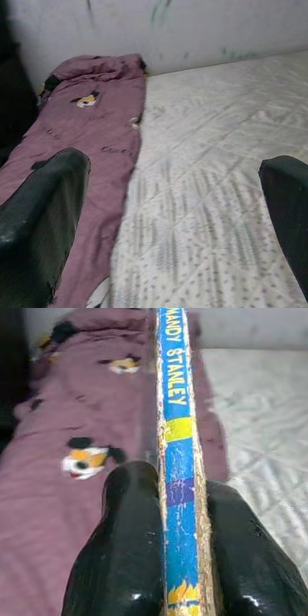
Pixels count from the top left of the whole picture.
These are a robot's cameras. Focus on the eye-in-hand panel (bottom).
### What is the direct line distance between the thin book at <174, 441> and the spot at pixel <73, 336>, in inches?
48 in

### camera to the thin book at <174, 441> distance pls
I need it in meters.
0.08 m

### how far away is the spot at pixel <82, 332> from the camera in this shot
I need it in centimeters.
120 cm

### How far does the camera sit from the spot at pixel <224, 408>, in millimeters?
936 mm

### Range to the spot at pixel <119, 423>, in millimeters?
813 mm

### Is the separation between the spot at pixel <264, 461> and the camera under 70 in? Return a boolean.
true

